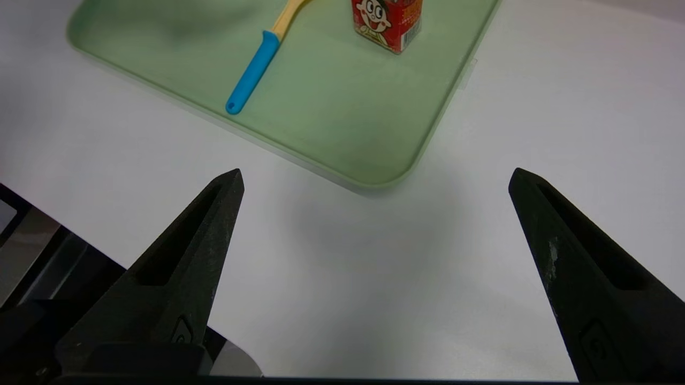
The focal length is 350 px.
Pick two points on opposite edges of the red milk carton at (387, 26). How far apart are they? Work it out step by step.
Real size ≈ 5.3 cm
Edges: (355, 26), (420, 26)
Size in the image = 420 - 355 = 65 px
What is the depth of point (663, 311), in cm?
6.4
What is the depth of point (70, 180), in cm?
31.1
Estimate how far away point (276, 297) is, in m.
0.254
